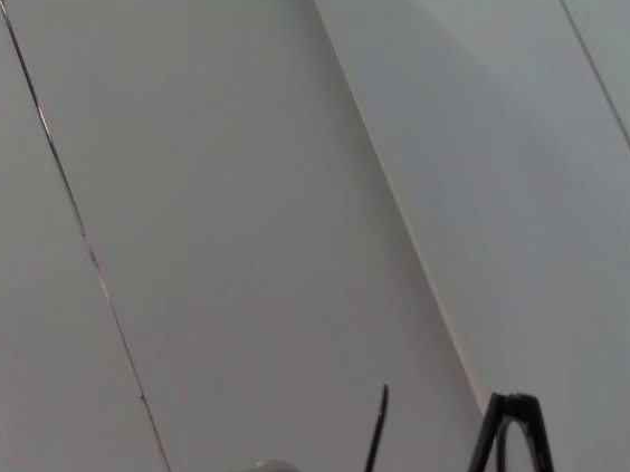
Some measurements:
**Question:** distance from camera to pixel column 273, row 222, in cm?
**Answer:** 80.3 cm

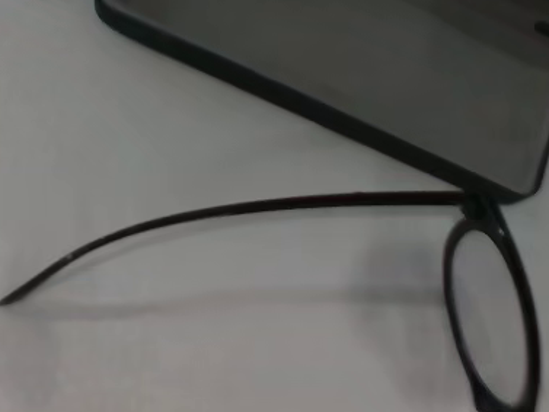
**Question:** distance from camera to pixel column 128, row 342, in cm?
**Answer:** 29.6 cm

